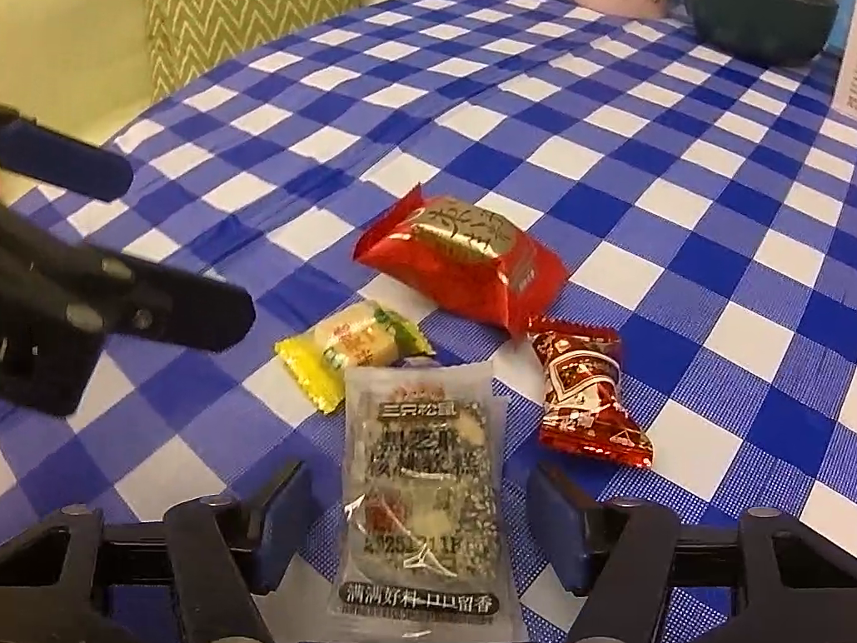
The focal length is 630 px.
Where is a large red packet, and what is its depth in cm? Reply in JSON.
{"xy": [465, 256], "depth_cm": 19.7}
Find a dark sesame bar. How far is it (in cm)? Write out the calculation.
Position in the image: (422, 497)
Opposite edges: (344, 499), (498, 494)
Size in pixels = sqrt((498 - 344)**2 + (499 - 494)**2) = 154 px
Real size ~ 3.3 cm
Depth = focal length * real size / size in pixels = 630 * 3.3 / 154 = 13.5 cm
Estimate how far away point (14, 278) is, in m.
0.089
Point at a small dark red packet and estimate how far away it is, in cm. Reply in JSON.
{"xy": [585, 401], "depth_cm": 16.8}
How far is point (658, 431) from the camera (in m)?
0.174
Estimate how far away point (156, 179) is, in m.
0.294
